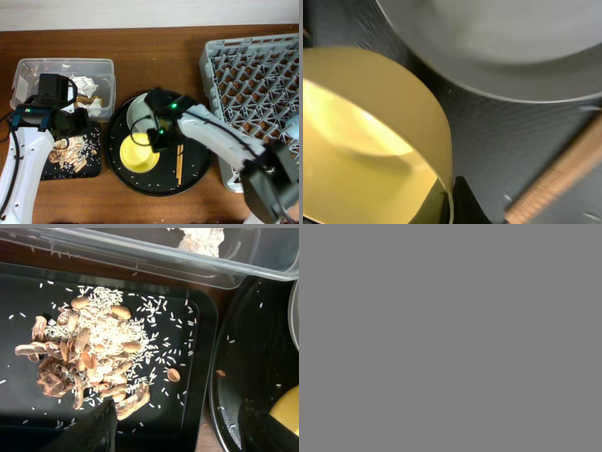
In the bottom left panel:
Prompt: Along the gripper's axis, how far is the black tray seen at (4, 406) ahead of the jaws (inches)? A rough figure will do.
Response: About 4 inches, forward only.

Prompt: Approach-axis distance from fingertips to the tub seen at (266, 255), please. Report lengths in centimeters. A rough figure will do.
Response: Approximately 14 centimeters.

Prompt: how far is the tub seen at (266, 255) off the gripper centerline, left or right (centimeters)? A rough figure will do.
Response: From here, 8 centimeters right.

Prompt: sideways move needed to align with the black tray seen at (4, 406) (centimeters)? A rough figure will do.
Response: 19 centimeters left to line up with the black tray seen at (4, 406).

